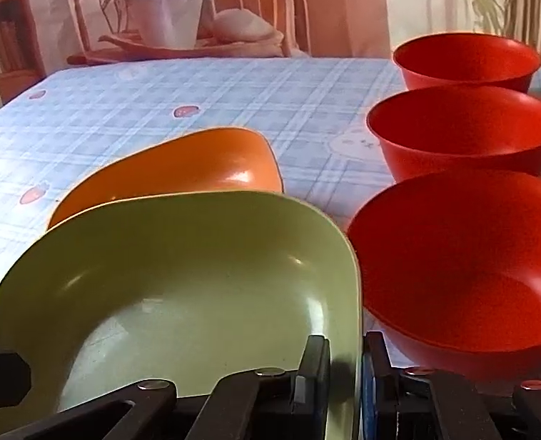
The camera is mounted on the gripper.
1. What depth would a depth sensor at the camera report for the orange plate at (198, 162)? Roughly is fine. Don't guess: give 'not visible' if it isn't shown.
It's about 0.36 m away.
2. Length of the straight line joining pixel (56, 319) and the green plate at (198, 287)? Roughly is fine. Don't guess: give 'not visible' if it isn't shown.
My estimate is 0.06 m.
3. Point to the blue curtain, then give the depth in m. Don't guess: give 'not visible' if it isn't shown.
not visible
